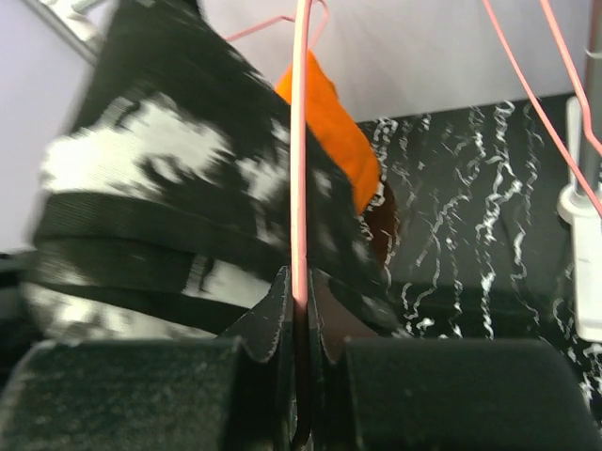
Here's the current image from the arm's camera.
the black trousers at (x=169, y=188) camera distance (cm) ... 14.5
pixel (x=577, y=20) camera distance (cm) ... 50.4
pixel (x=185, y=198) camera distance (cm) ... 14.8
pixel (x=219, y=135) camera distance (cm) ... 17.7
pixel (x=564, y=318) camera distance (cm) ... 44.1
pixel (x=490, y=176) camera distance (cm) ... 58.3
